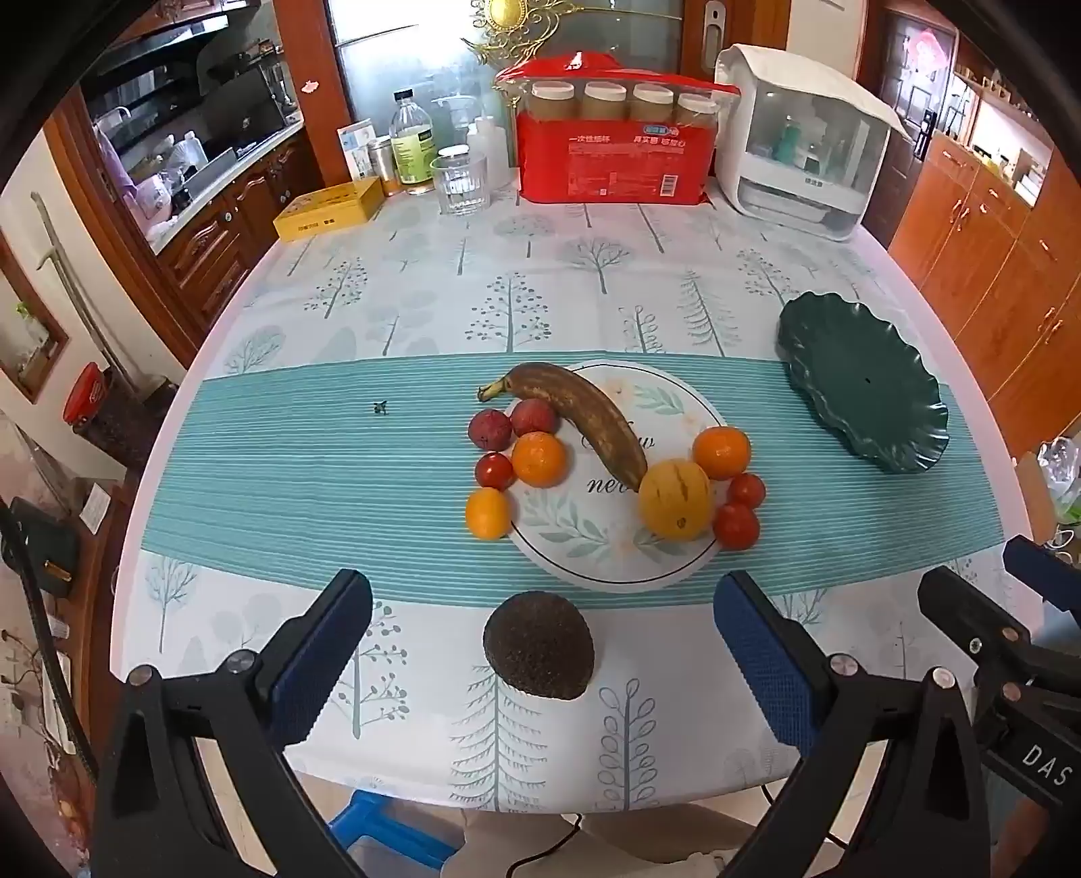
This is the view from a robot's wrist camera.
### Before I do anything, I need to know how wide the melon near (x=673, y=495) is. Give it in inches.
Approximately 1.9 in.

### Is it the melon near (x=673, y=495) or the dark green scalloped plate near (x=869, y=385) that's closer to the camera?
The melon.

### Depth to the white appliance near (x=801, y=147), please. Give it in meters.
Approximately 0.395 m.

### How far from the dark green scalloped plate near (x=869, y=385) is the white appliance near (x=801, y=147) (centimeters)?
Approximately 39.4 cm.

